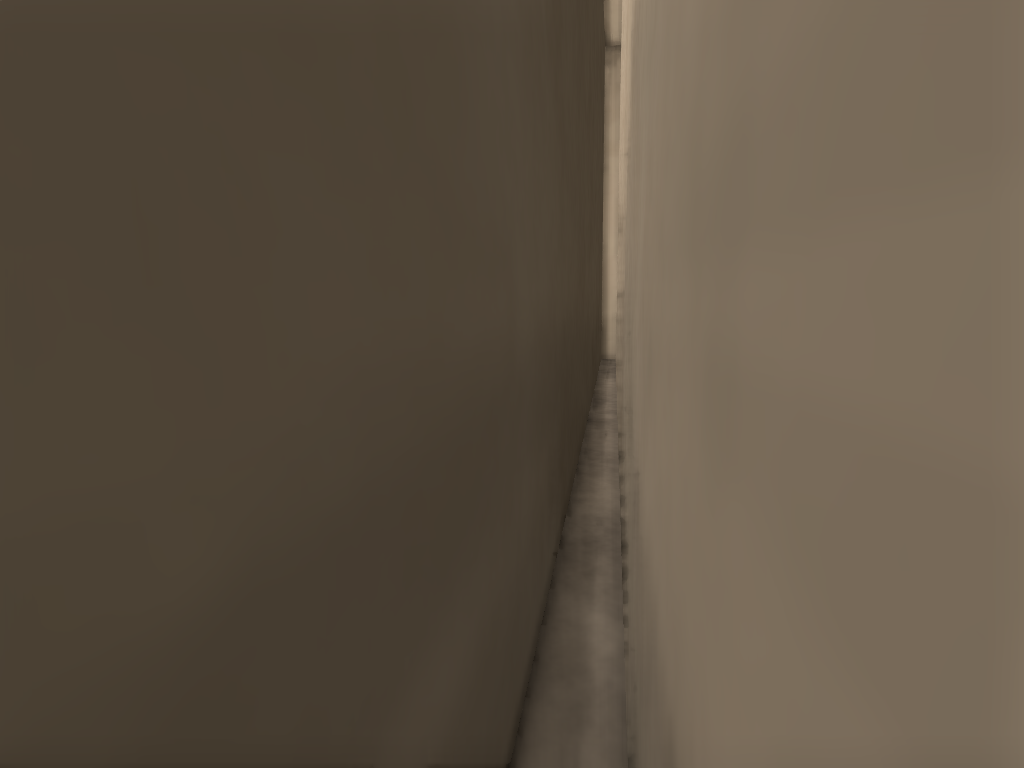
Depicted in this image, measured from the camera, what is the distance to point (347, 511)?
0.19 m

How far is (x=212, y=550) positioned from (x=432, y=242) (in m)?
0.19

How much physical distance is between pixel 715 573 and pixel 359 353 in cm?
14.7

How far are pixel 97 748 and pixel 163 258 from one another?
0.10m

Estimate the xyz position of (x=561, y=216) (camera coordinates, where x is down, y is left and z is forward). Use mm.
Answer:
(-312, -92, 918)

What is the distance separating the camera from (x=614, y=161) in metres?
3.89

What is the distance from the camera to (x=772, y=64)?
0.07m

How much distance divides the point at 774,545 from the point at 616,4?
4.10 meters

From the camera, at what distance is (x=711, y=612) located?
0.350 feet

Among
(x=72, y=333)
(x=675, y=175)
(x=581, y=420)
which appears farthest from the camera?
(x=581, y=420)

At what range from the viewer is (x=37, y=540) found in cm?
8.6

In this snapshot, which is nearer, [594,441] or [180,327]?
[180,327]

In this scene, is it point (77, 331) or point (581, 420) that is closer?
point (77, 331)

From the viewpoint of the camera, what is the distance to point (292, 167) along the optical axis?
15.3 cm

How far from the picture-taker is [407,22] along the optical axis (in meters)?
0.23

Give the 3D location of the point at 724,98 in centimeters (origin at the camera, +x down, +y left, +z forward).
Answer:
(-5.9, -4.4, 10.2)

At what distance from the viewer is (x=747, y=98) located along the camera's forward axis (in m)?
0.08

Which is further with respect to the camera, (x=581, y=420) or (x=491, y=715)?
(x=581, y=420)

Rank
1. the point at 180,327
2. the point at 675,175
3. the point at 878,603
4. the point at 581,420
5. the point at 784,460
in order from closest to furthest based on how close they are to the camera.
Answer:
the point at 878,603 < the point at 784,460 < the point at 180,327 < the point at 675,175 < the point at 581,420

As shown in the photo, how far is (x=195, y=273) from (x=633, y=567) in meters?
0.43

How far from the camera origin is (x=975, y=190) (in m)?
0.03

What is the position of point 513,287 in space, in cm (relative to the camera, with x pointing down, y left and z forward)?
(-9.6, -0.1, 49.1)

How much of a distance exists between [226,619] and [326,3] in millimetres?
197
